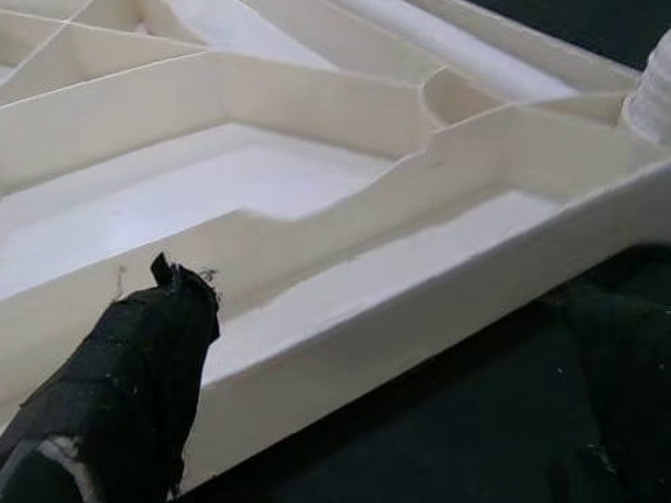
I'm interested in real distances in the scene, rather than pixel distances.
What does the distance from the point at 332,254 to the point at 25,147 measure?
5.23 inches

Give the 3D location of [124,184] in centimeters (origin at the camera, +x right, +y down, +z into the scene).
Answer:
(-8.2, -2.6, 22.0)

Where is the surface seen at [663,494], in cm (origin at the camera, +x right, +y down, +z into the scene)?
(4.3, 3.2, 7.2)

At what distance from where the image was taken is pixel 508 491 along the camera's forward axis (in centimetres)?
12.5

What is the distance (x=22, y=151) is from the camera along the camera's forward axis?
0.219 metres

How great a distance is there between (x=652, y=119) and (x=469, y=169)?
0.056 m

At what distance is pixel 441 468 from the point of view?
13.1cm

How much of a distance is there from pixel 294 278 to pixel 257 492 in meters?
0.061

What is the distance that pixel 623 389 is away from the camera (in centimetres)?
8.2

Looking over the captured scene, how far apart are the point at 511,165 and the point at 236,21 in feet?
0.658

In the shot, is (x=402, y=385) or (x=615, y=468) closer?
(x=615, y=468)

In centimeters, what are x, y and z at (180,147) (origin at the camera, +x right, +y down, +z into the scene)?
(-6.4, -4.3, 23.6)

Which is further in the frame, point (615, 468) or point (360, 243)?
point (360, 243)

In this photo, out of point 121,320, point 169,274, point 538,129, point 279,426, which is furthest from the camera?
point 538,129

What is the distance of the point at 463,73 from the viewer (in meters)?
0.222

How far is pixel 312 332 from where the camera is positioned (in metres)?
0.122

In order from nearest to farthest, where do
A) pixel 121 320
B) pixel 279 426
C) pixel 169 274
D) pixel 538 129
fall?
1. pixel 121 320
2. pixel 169 274
3. pixel 279 426
4. pixel 538 129

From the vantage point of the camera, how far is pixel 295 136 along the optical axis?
0.770ft

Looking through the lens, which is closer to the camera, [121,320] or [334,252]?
[121,320]

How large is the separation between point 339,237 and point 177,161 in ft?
0.295

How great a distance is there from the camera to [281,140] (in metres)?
0.233

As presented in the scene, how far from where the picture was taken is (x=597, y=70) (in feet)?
0.639

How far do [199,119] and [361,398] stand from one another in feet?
0.489
